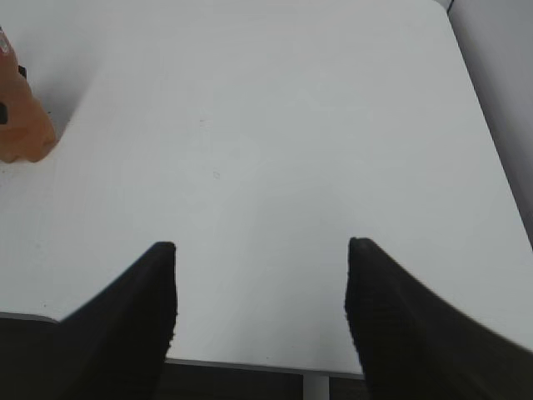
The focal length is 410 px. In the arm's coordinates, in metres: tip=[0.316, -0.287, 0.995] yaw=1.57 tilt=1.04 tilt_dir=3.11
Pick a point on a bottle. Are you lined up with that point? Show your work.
Bottle: at (21, 124)
Where the gripper would land, going straight down: (244, 394)
Gap right in the image ≈ -0.212 m
Gap up in the image ≈ 0.224 m
Image right, in the arm's axes = (cos(yaw), sin(yaw)) = (cos(1.57), sin(1.57)) = (0.001, 1.000)
Image up, in the arm's axes = (-sin(yaw), cos(yaw)) = (-1.000, 0.001)
Move = gap right * image right + gap up * image up = -0.212 * (0.001, 1.000) + 0.224 * (-1.000, 0.001) = (-0.224, -0.212) m
Target = tip + move = (0.316, -0.287) + (-0.224, -0.212) = (0.092, -0.499) m
Distance to move = sqrt((-0.224)^2 + (-0.212)^2) = 0.308 m
Lined up (within 0.02 m)? 0.308 >= 0.02, so no
